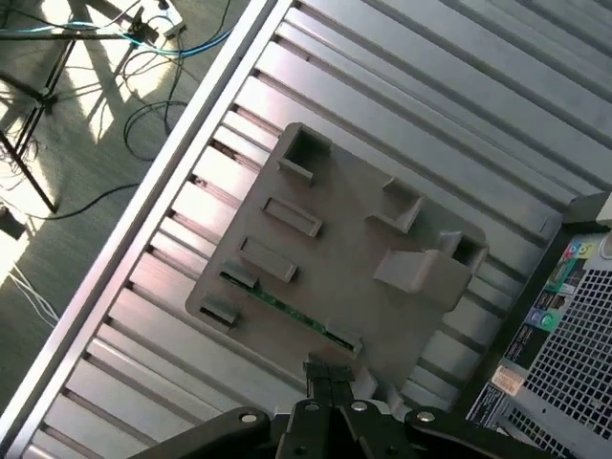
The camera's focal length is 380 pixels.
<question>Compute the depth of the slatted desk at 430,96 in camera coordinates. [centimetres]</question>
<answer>36.6 cm</answer>
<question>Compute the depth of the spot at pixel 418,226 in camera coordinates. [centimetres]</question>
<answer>35.7 cm</answer>
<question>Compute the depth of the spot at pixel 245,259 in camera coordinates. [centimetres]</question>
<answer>35.3 cm</answer>
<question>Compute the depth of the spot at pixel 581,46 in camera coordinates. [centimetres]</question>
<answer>36.7 cm</answer>
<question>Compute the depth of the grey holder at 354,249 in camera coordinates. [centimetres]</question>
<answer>35.6 cm</answer>
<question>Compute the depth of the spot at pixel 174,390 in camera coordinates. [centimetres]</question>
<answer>36.1 cm</answer>
